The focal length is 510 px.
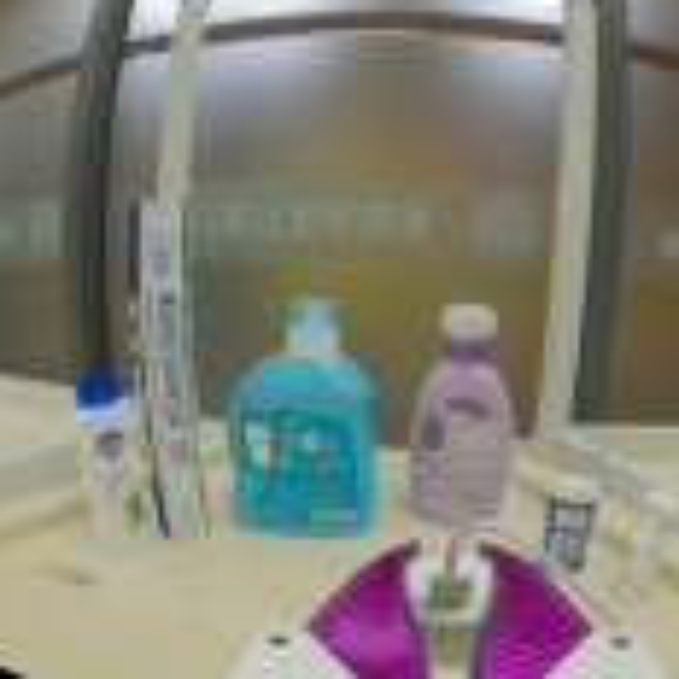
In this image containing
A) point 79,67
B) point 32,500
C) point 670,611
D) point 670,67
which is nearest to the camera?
point 670,611

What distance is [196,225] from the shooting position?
3.067 feet

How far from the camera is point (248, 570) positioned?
525 mm

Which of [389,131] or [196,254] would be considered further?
[196,254]

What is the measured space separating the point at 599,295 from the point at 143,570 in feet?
2.551

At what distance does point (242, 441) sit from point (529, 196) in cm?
61.2

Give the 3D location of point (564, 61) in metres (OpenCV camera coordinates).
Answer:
(0.303, -0.408, 0.608)

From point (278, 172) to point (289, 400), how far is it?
1.603 ft

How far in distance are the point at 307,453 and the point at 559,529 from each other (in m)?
0.287

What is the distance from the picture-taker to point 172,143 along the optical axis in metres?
0.709

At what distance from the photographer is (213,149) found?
893mm

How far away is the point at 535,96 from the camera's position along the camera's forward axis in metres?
0.767

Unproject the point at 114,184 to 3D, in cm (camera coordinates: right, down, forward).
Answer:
(-47.9, -31.2, 94.8)

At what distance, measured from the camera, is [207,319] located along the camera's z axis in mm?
973

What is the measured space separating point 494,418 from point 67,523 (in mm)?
576

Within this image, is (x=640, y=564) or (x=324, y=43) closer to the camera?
(x=640, y=564)

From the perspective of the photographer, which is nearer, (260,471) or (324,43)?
(260,471)

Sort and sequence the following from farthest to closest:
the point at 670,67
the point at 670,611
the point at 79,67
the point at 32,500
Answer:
the point at 79,67 > the point at 670,67 > the point at 32,500 > the point at 670,611

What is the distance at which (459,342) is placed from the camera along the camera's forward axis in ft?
1.861

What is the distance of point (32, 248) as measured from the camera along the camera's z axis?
1012 mm

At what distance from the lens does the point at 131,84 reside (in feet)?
2.937

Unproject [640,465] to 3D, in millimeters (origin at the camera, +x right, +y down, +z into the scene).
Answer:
(468, 202, 692)

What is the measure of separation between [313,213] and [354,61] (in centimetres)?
28.4
